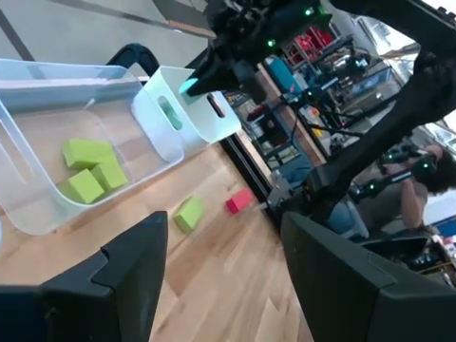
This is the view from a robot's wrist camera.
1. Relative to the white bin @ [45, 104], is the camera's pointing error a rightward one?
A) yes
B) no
A) yes
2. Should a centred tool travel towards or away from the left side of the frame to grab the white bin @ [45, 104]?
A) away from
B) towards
B) towards
